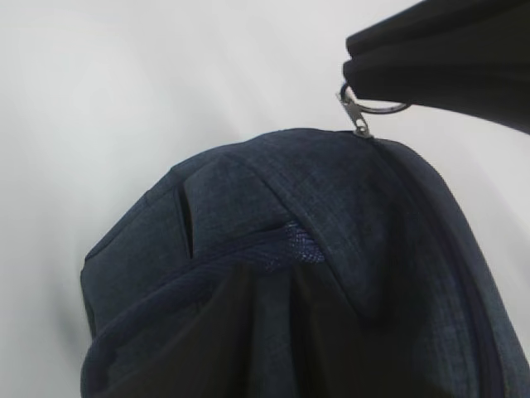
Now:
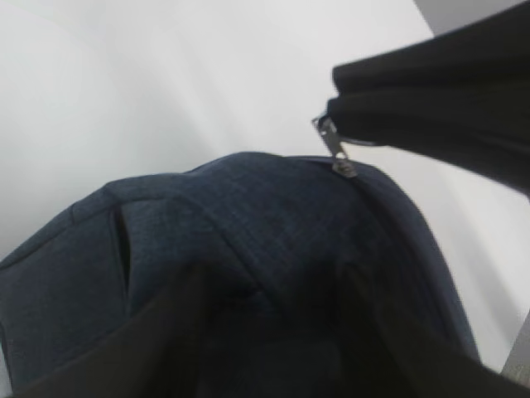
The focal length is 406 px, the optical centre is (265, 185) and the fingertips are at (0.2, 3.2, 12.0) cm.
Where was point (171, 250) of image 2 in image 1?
[223, 196]
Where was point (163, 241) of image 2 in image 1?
[217, 190]
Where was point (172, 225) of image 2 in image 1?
[223, 177]
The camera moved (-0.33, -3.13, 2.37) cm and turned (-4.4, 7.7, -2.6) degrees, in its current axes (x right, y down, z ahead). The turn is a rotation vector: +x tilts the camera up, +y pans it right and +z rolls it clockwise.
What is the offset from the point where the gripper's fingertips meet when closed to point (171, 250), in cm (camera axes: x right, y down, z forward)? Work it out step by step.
In image 1: (223, 196)
Lens distortion: small
Corrected for the turn = (223, 196) rotated by (4.4, -7.7, 2.6) degrees = (167, 161)
Shift in y = 161 − 250 = -89 px
Pixels from centre = 161 − 185 = -24 px
Depth = (focal length × move down − pixels from centre × move ahead) / shift = (406 × (-3.13) − (-24) × 2.37) / (-89) = (-1270.78 − (-56.88)) / (-89) = -1213.9 / (-89) = 13.6 cm
Right of the camera = (x − centre x) × depth / focal length = (171 − 265) × 13.6 / 406 = -3.1 cm
Down from the camera = (y − centre y) × depth / focal length = (250 − 185) × 13.6 / 406 = 2.2 cm
Offset = (right, down, depth) − fingertips = (-3.1, 2.2, 13.6) − (0.2, 3.2, 12.0) = (-3.3, -1.0, 1.6) cm
Between the fingers? no
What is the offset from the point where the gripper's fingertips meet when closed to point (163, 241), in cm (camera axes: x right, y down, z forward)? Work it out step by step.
In image 1: (217, 190)
Lens distortion: small
Corrected for the turn = (217, 190) rotated by (4.4, -7.7, 2.6) degrees = (161, 155)
Shift in y = 155 − 241 = -86 px
Pixels from centre = 155 − 185 = -30 px
Depth = (focal length × move down − pixels from centre × move ahead) / shift = (406 × (-3.13) − (-30) × 2.37) / (-86) = (-1270.78 − (-71.1)) / (-86) = -1199.68 / (-86) = 13.9 cm
Right of the camera = (x − centre x) × depth / focal length = (163 − 265) × 13.9 / 406 = -3.5 cm
Down from the camera = (y − centre y) × depth / focal length = (241 − 185) × 13.9 / 406 = 1.9 cm
Offset = (right, down, depth) − fingertips = (-3.5, 1.9, 13.9) − (0.2, 3.2, 12.0) = (-3.7, -1.3, 1.9) cm
Between the fingers? no
